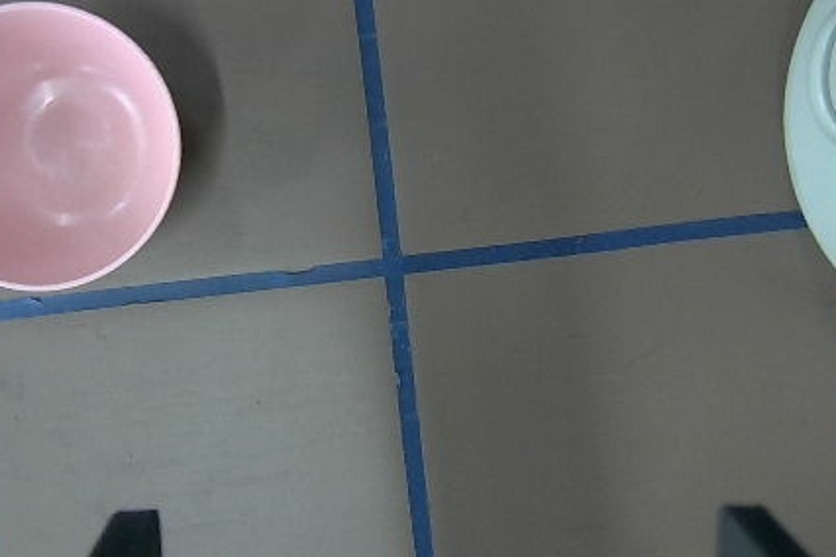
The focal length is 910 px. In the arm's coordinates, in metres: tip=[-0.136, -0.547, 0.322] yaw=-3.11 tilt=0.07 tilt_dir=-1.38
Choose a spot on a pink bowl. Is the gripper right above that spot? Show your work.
Pink bowl: at (36, 146)
Going straight down, the gripper lands at: (393, 287)
Gap right in the picture ≈ -0.185 m
Gap up in the picture ≈ 0.076 m
Picture right, in the arm's axes = (cos(yaw), sin(yaw)) = (cos(-3.11), sin(-3.11)) = (-1.000, -0.032)
Picture up, in the arm's axes = (-sin(yaw), cos(yaw)) = (0.032, -1.000)
Move = gap right · picture right + gap up · picture up = -0.185 · (-1.000, -0.032) + 0.076 · (0.032, -1.000) = (0.187, -0.070) m
Target = tip + move = (-0.136, -0.547) + (0.187, -0.070) = (0.051, -0.617) m
Distance to move = √(0.187² + (-0.070)²) = 0.200 m
Lined up (within 0.02 m)? 0.200 ≥ 0.02, so no
